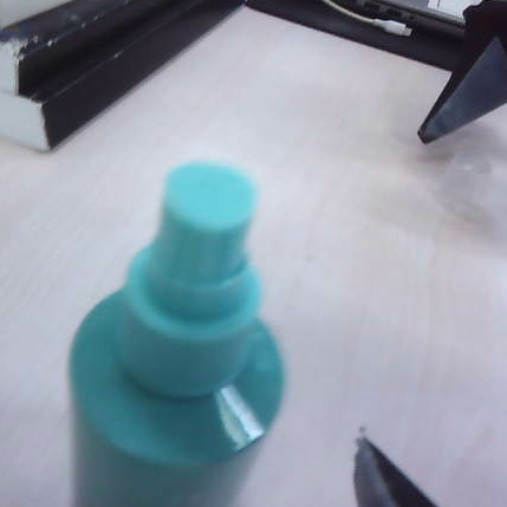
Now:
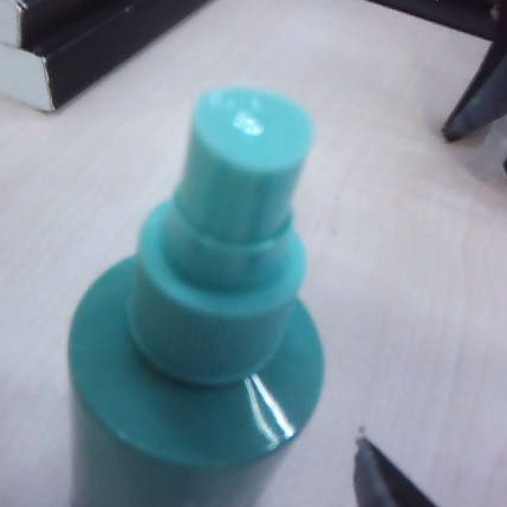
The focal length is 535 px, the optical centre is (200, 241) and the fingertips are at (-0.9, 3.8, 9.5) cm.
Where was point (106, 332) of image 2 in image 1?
[99, 355]
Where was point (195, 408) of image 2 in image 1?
[174, 416]
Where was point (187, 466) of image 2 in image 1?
[168, 465]
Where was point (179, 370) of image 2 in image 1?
[159, 385]
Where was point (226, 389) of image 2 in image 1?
[198, 400]
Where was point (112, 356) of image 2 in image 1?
[104, 375]
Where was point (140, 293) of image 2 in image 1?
[126, 322]
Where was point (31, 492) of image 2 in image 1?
[36, 498]
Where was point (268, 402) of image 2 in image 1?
[235, 410]
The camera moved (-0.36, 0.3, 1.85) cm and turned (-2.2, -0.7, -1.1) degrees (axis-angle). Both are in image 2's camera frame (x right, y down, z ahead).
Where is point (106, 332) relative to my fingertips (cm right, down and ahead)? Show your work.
Same point in image 1: (99, 355)
Lens distortion: small
Corrected for the turn = (99, 355) rotated by (2.2, 0.7, 1.1) degrees = (105, 332)
Disparity in x = 105 - 106 = -1 px, too small to triangulate
Estimated depth ≈ 8.8 cm
Right of the camera = (x - centre x) × depth / focal length = (106 - 200) × 8.8 / 535 = -1.5 cm
Down from the camera = (y - centre y) × depth / focal length = (332 - 241) × 8.8 / 535 = 1.5 cm
From the fingertips = (right, down, depth) - fingertips = (-1.5, 1.5, 8.8) - (-0.9, 3.8, 9.5) = (-0.6, -2.3, -0.7) cm
Between the fingers? no
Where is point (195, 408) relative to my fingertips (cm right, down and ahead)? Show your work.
Same point in image 1: (174, 416)
Lens distortion: small, but the parallax is too slight for a reliable depth
Estimated depth ≈ 8.2 cm
Right of the camera = (x - centre x) × depth / focal length = (195 - 200) × 8.2 / 535 = -0.1 cm
Down from the camera = (y - centre y) × depth / focal length = (408 - 241) × 8.2 / 535 = 2.6 cm
From the fingertips = (right, down, depth) - fingertips = (-0.1, 2.6, 8.2) - (-0.9, 3.8, 9.5) = (0.8, -1.2, -1.3) cm
Between the fingers? maybe
